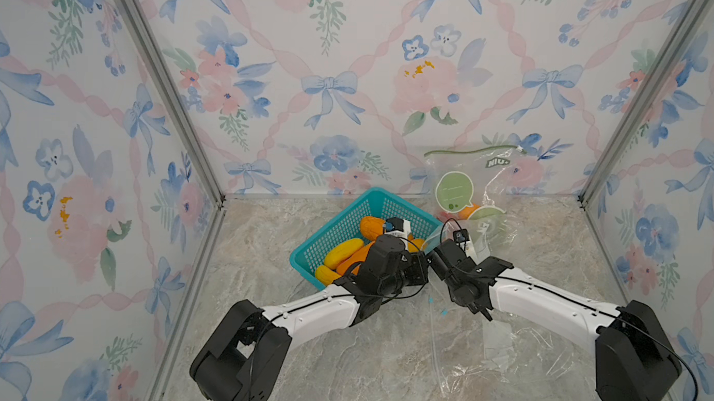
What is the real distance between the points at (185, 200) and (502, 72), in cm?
91.8
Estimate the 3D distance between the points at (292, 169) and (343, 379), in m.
0.646
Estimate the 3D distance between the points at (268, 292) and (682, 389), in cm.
101.0
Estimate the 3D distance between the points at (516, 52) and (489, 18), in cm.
11.0
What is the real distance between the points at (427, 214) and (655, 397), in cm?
67.8
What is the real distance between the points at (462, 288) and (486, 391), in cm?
34.6
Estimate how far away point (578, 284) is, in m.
1.034
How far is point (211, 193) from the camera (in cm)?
122.3
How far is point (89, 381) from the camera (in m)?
0.720
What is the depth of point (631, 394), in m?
0.465
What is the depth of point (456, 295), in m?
0.717
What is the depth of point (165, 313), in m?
0.984
